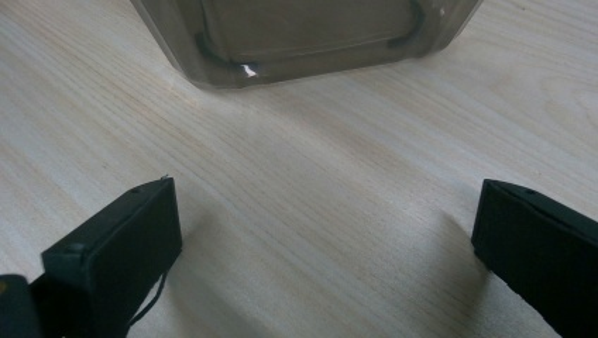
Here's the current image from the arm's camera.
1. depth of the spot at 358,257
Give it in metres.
approximately 0.095 m
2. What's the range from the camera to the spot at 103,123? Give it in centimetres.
approximately 11.9 cm
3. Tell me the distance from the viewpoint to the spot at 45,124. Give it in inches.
approximately 4.7 in
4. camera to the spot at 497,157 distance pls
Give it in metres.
approximately 0.111 m
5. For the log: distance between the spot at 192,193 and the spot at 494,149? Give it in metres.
approximately 0.110 m
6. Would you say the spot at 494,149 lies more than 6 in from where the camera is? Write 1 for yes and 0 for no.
0
